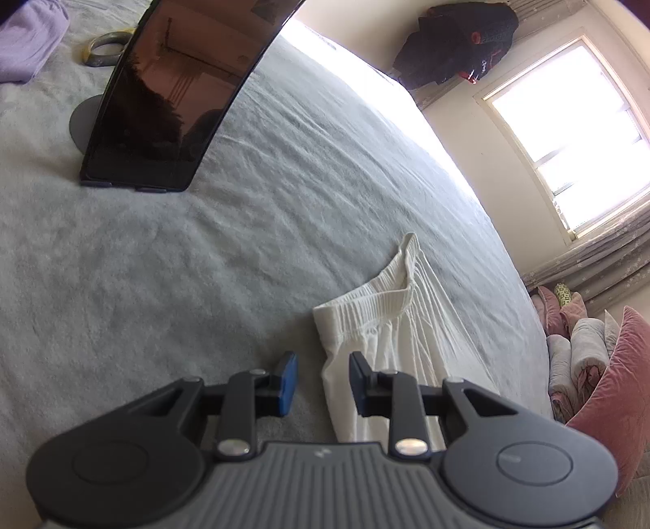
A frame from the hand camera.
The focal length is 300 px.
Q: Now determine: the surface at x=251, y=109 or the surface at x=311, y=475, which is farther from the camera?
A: surface at x=251, y=109
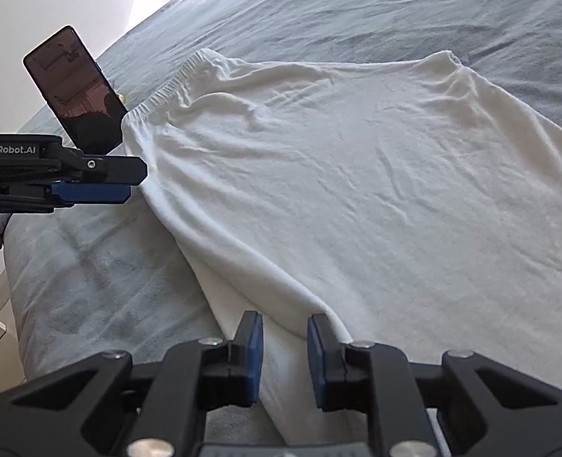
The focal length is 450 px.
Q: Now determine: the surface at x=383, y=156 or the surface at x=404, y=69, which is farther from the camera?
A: surface at x=404, y=69
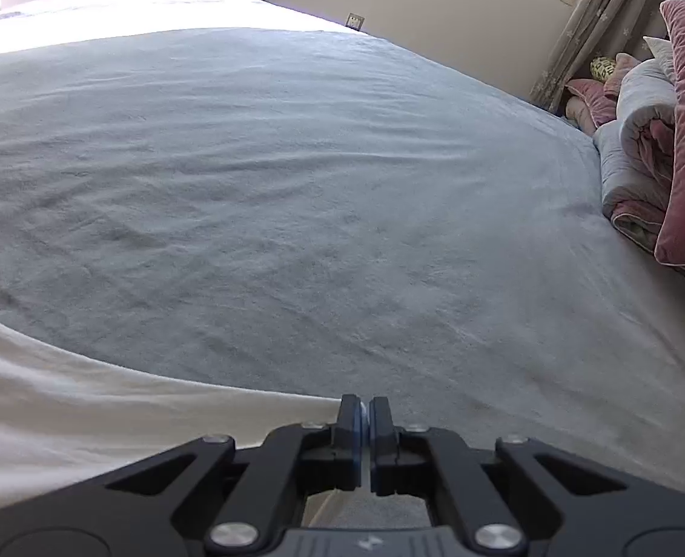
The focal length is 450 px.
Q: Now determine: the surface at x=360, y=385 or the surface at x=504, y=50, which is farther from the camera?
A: surface at x=504, y=50
